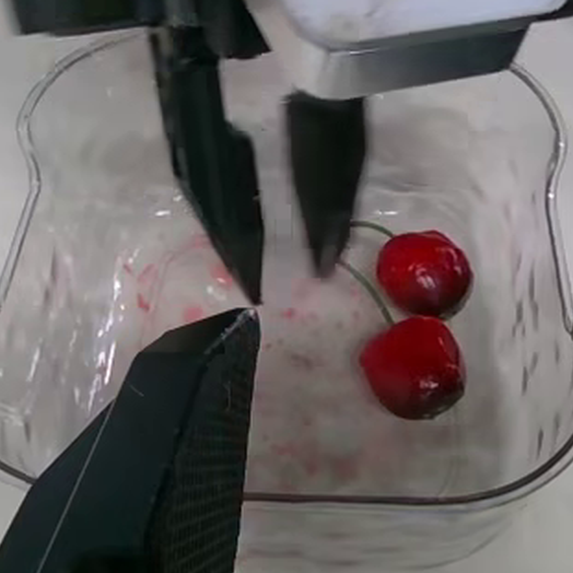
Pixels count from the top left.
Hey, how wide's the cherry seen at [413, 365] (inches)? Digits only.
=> 1.2
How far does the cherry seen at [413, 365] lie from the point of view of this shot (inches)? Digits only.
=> 8.8
